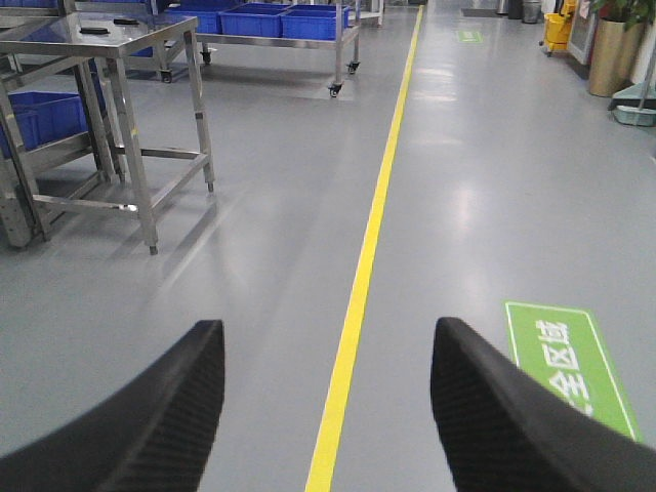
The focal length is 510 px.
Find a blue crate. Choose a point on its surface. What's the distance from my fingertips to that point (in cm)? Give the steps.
Where the fingertips would meet: at (328, 355), depth ≈ 12.0 cm
Blue crate: at (242, 21), depth ≈ 388.3 cm
Ahead = object depth - fingertip depth = 388.3 - 12.0 = 376.3 cm
Right of the fingertips ≈ -65.5 cm
Down from the fingertips ≈ -161.9 cm
Total distance = √(ahead² + right² + down²) = √(376.3² + (-65.5)² + (-161.9)²) = 414.9 cm
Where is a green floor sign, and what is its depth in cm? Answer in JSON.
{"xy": [557, 343], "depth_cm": 159.8}
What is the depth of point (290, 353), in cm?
153.9
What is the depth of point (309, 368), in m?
1.487
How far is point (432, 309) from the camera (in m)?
1.729
